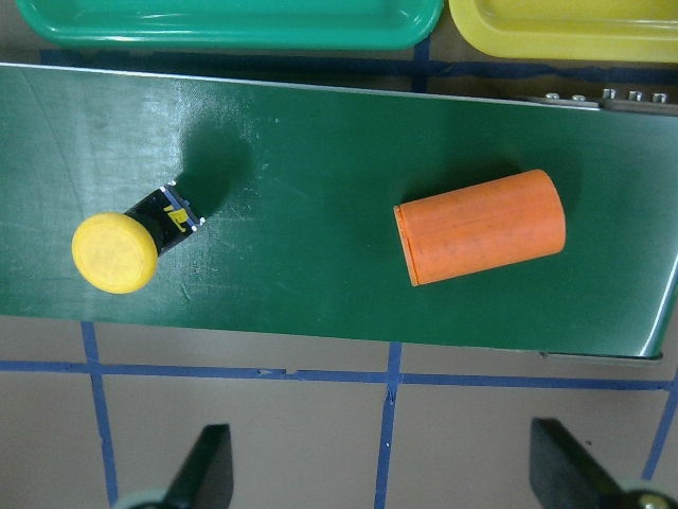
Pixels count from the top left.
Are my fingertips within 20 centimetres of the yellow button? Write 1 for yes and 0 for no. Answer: 1
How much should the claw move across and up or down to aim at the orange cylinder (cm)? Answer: right by 7.3 centimetres and up by 6.3 centimetres
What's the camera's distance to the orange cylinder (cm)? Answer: 25.9 centimetres
